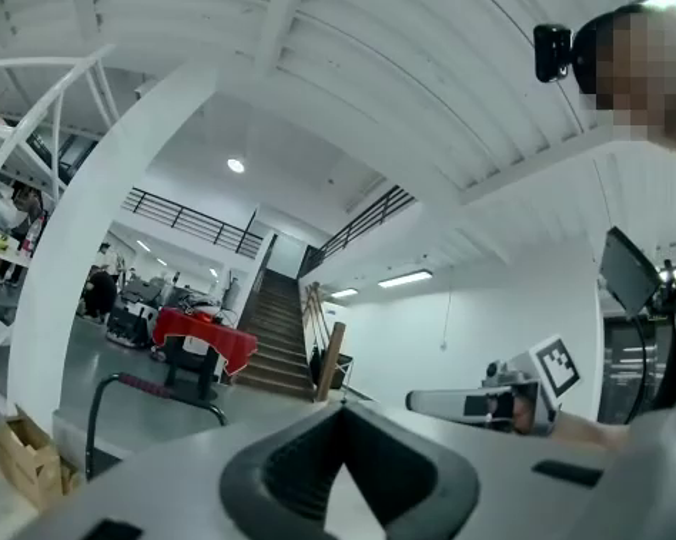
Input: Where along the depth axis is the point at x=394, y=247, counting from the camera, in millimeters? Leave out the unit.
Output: 2889
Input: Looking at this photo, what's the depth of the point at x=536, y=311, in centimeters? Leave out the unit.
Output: 182.3
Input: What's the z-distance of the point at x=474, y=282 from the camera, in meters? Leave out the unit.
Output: 2.770
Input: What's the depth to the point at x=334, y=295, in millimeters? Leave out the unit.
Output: 5468
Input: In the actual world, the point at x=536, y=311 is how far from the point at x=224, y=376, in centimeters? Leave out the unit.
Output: 380.6
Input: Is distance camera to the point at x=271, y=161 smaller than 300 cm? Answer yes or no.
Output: No.
